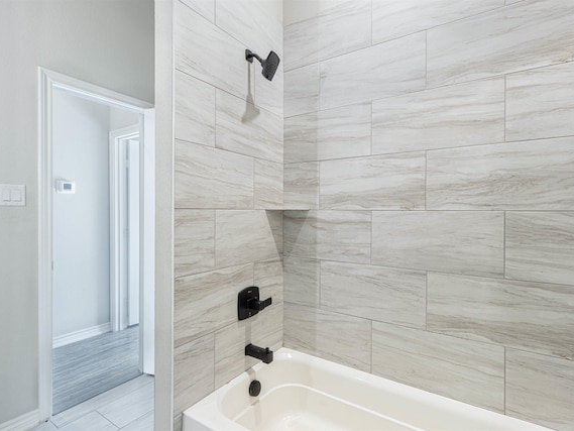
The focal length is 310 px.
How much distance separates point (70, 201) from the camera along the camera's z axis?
3065 millimetres

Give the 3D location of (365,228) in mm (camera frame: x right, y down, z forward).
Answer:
(373, 62, 1455)

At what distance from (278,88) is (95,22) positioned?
151 centimetres

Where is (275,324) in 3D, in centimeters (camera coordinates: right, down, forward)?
(-6, 59, 168)

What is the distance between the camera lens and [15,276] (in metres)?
1.82

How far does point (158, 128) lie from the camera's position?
46.5 inches

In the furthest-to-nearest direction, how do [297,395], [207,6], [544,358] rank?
[297,395]
[207,6]
[544,358]

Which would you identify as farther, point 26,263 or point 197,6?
point 26,263

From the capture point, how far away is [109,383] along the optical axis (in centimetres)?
235

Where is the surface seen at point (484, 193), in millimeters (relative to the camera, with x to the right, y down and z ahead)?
(767, -86, 1182)

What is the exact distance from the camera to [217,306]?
1322 millimetres

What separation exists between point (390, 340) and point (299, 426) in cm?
61

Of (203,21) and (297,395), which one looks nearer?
(203,21)

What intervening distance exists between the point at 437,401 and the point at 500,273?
1.92 ft

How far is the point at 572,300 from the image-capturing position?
1.04 metres

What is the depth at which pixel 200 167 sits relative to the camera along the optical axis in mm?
1239

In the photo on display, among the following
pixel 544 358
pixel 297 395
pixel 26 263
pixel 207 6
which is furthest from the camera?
pixel 26 263

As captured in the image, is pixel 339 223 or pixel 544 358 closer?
pixel 544 358

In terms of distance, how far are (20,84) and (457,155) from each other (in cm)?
236

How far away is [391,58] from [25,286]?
7.75 feet

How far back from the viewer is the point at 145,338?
8.02 feet

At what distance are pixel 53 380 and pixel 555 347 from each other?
10.2 feet

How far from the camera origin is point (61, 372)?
248cm
